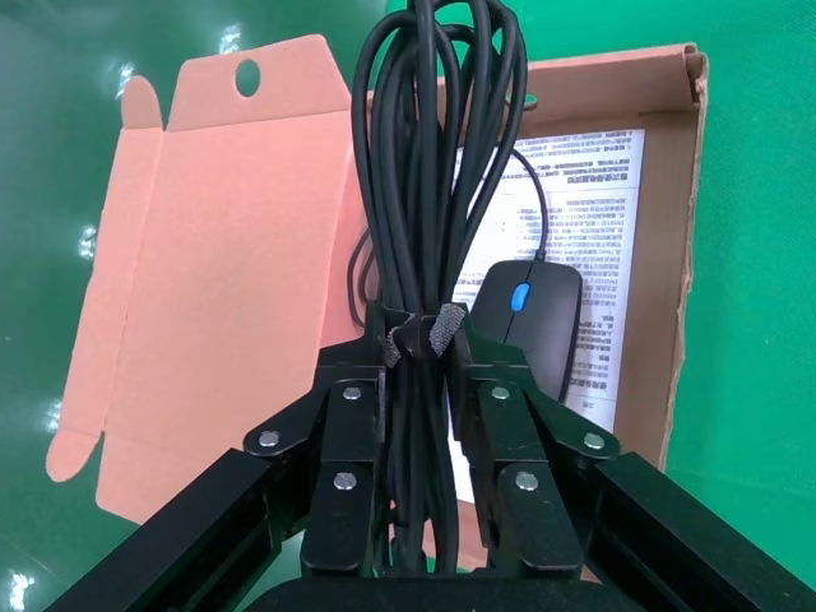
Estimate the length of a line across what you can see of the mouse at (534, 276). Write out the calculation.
Real span ~ 4.9 cm
Edge pixels: (490, 268), (582, 286)
Apparent span = sqrt((582 - 490)**2 + (286 - 268)**2) = 94 px
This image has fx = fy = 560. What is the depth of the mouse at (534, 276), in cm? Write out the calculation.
Distance = focal length * real span / apparent span = 560 * 4.9 / 94 = 29.2 cm
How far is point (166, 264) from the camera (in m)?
0.430
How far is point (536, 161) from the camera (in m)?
0.303
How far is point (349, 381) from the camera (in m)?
0.127
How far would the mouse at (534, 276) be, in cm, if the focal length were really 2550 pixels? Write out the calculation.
Distance = focal length * real span / apparent span = 2550 * 4.9 / 94 = 132.9 cm
